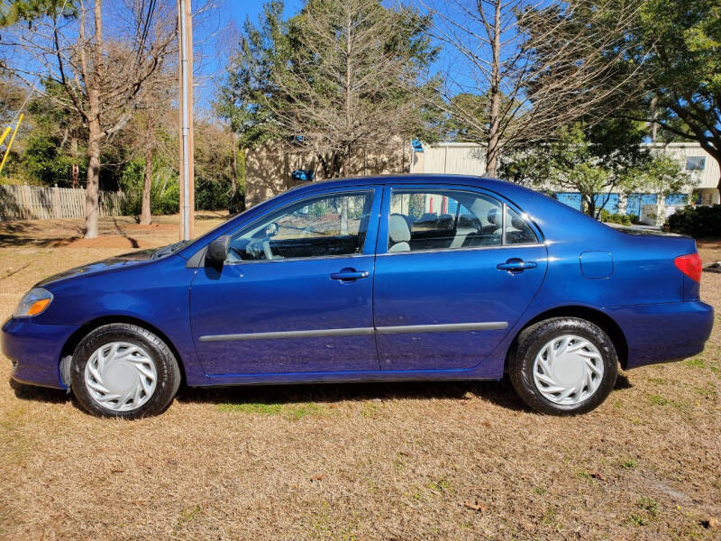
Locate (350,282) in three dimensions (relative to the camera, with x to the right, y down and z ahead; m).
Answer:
(-0.07, 0.08, 3.50)

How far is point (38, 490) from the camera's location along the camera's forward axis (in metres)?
2.85

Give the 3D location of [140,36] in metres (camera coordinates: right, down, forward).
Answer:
(-5.28, -5.61, 12.63)

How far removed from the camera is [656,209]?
2467cm

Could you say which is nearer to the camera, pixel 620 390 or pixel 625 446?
pixel 625 446

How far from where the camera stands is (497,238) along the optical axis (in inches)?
144

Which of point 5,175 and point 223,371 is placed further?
point 5,175

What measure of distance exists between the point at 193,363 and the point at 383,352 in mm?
1314

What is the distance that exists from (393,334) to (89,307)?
2.08 metres

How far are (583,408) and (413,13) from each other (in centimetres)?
779

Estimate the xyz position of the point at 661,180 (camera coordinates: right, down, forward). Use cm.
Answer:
(1063, -316, 1859)

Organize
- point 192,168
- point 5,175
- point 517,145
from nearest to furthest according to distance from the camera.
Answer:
point 192,168 → point 517,145 → point 5,175

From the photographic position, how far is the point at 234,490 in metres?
2.83

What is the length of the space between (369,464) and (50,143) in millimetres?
31759

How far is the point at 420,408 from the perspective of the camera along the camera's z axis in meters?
3.85

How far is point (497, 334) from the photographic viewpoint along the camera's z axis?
141 inches

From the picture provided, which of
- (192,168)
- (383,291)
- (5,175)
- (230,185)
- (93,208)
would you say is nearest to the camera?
(383,291)

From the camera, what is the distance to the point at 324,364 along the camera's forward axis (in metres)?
3.63

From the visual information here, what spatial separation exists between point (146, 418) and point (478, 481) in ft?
7.55

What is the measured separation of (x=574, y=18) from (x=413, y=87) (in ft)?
9.57

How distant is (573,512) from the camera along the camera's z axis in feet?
8.54

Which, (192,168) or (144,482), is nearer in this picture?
(144,482)

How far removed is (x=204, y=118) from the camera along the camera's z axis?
26.2m
